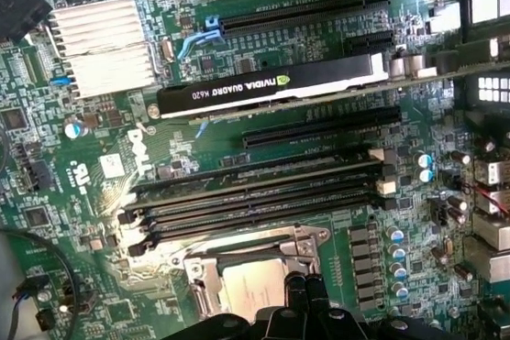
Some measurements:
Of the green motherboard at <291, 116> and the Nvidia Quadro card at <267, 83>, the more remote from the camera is the green motherboard.
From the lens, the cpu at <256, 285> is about 22.8 cm away.
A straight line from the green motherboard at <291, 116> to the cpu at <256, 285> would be 10.7 cm long.
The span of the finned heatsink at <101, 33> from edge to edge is 4.2 cm.
